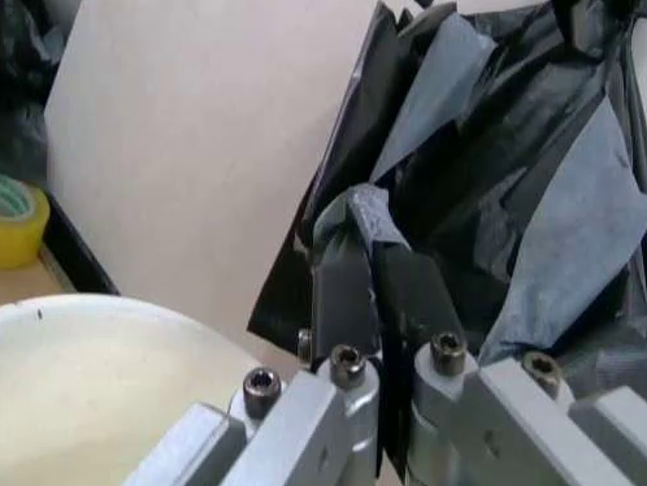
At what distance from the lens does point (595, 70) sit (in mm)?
321

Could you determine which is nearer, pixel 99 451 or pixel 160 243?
pixel 99 451

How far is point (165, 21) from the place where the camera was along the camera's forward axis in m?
0.569

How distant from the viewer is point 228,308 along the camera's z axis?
1.758 ft

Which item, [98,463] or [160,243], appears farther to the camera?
[160,243]

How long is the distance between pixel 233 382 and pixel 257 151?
27.7cm

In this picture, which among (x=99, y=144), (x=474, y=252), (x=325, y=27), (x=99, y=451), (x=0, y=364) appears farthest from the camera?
(x=99, y=144)

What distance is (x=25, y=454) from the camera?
0.220 m

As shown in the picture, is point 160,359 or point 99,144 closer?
point 160,359

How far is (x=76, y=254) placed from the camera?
2.092 ft

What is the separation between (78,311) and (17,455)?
0.063 m

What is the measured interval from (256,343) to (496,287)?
295 millimetres

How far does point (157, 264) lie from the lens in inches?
22.93

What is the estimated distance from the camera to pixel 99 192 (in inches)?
24.60

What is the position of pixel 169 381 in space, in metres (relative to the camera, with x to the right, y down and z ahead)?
(-0.101, 0.068, 0.275)

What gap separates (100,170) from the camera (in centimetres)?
62.3

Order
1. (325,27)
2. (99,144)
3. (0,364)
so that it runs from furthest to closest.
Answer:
(99,144) > (325,27) > (0,364)

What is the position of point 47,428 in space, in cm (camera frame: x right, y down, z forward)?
(-15.1, 7.6, 22.8)

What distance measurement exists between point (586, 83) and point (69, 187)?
26.86 inches

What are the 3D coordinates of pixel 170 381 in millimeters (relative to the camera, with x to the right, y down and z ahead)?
(-100, 68, 276)

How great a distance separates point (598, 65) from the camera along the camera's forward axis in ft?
1.057

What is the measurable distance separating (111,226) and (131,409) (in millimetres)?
413

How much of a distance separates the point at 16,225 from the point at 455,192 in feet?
1.660
